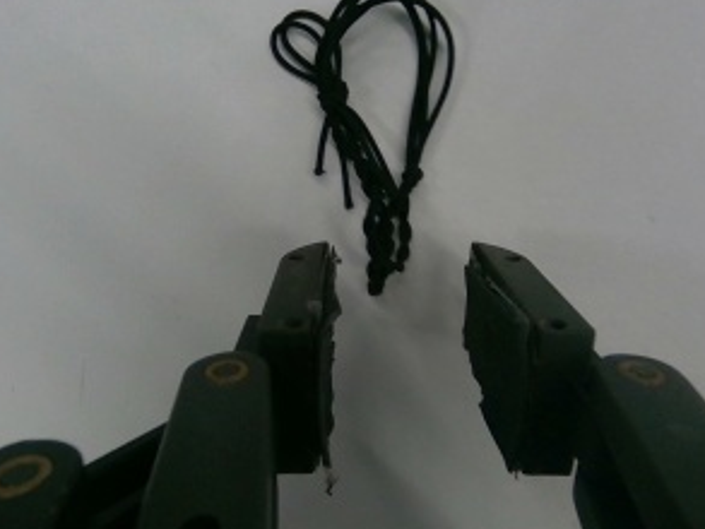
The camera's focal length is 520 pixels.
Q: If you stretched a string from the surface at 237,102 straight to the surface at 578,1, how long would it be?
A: 85 mm
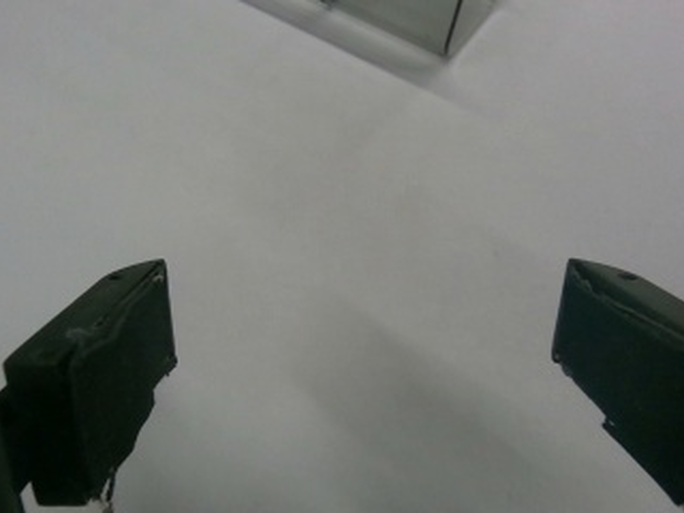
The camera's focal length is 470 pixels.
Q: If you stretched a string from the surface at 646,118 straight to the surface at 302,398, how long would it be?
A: 172 mm
